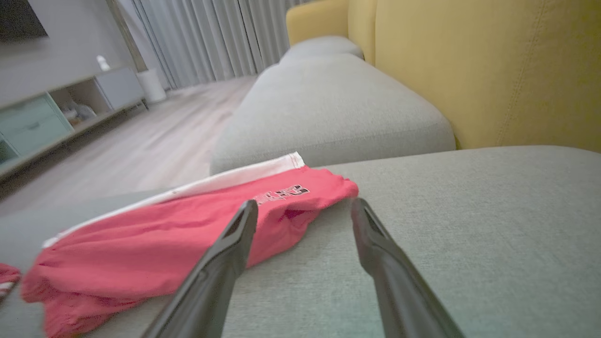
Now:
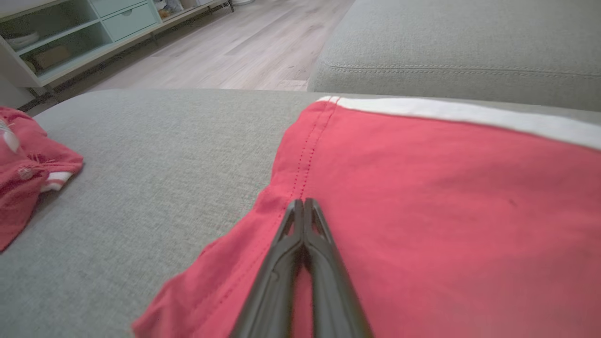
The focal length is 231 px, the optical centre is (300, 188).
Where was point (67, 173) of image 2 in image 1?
[10, 283]
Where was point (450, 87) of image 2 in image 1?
hidden
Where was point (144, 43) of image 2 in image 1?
[54, 151]
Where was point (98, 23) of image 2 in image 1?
[2, 141]
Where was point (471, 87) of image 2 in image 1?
[310, 156]
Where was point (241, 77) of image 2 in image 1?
[161, 168]
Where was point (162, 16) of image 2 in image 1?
[74, 124]
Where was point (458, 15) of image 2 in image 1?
[297, 112]
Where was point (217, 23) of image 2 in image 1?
[132, 122]
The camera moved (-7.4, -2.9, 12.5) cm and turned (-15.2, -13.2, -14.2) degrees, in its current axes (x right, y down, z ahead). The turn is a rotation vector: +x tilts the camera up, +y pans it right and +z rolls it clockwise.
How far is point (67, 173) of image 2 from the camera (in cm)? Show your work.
Match in image 1: (10, 283)
Lens distortion: too large to triangulate
Estimated depth ~ 16.8 cm
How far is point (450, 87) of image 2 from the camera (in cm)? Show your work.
Match in image 1: hidden, so can't triangulate
Estimated depth ~ 31.6 cm
